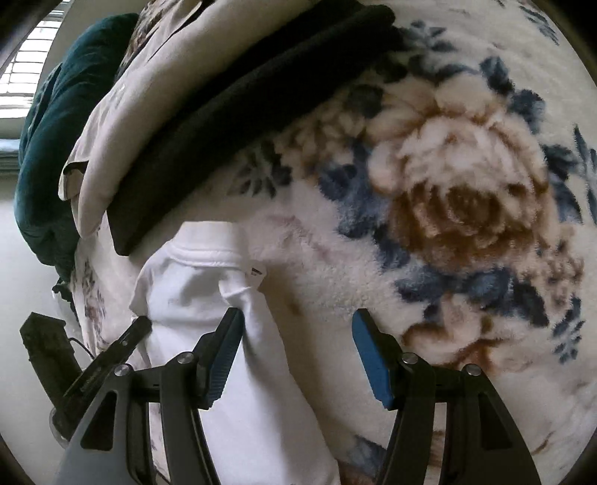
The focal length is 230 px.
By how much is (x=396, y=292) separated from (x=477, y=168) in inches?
2.82

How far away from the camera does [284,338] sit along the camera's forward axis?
0.133 m

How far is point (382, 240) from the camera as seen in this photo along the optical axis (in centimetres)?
10.2

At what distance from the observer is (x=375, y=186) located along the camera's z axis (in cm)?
9.8

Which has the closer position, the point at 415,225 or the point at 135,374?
the point at 135,374

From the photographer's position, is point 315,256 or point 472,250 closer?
point 472,250

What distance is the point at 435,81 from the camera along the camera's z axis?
74 millimetres

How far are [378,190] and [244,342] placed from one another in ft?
0.328

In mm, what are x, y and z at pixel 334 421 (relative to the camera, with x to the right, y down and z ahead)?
(28, 115, 123)

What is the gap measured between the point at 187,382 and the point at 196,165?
135mm

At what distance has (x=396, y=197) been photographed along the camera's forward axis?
94 mm

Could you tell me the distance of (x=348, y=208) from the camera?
10.7 cm

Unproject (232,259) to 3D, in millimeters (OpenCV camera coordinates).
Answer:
(-28, 3, 107)

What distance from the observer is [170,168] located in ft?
0.455

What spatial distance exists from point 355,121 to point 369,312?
97mm

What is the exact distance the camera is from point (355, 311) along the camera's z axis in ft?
0.353

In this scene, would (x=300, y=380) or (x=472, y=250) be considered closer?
(x=472, y=250)

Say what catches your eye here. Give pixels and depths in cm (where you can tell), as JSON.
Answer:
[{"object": "folded black garment", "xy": [243, 112]}, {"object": "small white cotton shirt", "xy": [193, 298], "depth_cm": 12.9}, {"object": "fluffy floral fleece blanket", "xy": [448, 186], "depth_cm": 8.1}]
